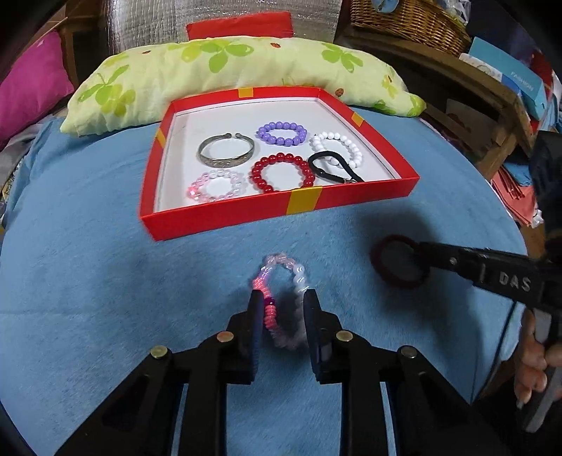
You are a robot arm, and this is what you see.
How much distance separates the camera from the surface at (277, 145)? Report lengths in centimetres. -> 23.1 centimetres
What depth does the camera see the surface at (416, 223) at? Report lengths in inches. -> 7.5 inches
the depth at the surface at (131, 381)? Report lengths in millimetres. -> 47 millimetres
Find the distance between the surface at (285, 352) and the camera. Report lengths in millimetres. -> 120 millimetres
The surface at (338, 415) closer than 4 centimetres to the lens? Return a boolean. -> false
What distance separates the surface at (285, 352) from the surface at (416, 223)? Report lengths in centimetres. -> 17.7 centimetres
